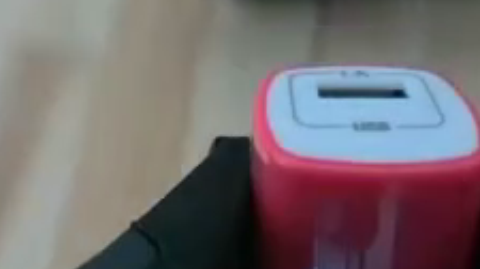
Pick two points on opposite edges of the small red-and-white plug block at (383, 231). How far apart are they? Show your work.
True span ≈ 2.6 cm
Edges: (259, 231), (478, 231)
Apparent span = 478 − 259 = 219 px
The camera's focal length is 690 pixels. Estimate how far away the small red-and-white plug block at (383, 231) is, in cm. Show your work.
Distance = focal length × true span ÷ apparent span = 690 × 2.6 ÷ 219 = 8.2 cm
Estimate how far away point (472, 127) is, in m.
0.085
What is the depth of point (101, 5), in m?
0.300
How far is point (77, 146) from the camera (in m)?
0.279
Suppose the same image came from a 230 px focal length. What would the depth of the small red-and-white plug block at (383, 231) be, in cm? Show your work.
Distance = focal length × true span ÷ apparent span = 230 × 2.6 ÷ 219 = 2.7 cm
